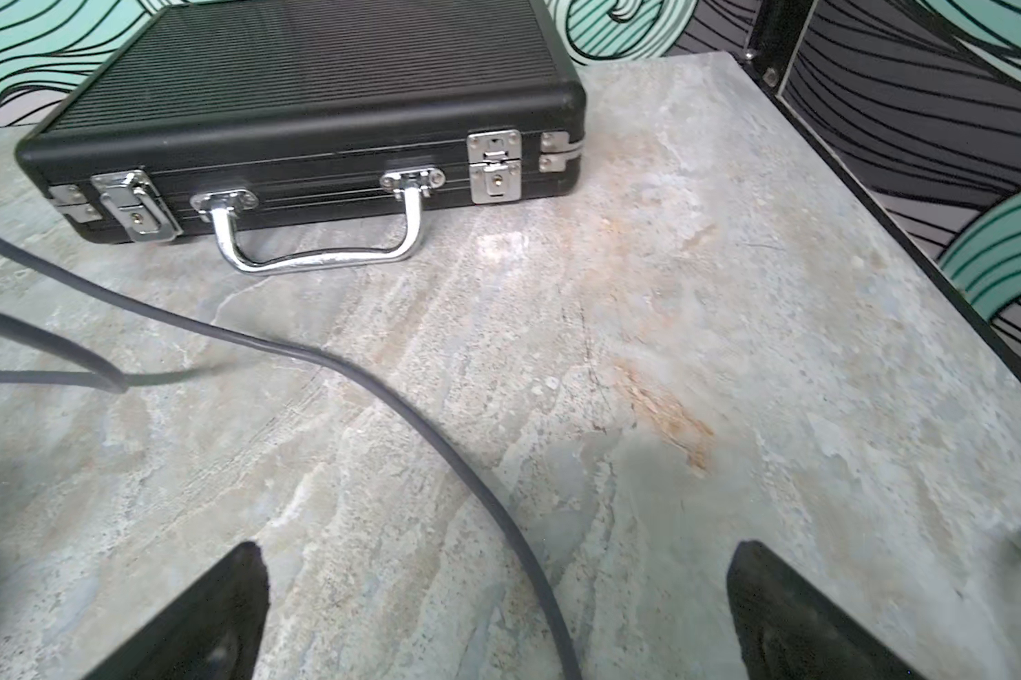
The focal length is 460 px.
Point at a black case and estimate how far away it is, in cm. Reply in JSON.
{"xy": [279, 96], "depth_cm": 25.5}
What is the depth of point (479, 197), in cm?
27.8
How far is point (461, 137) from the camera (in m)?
0.253
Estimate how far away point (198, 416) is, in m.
0.208
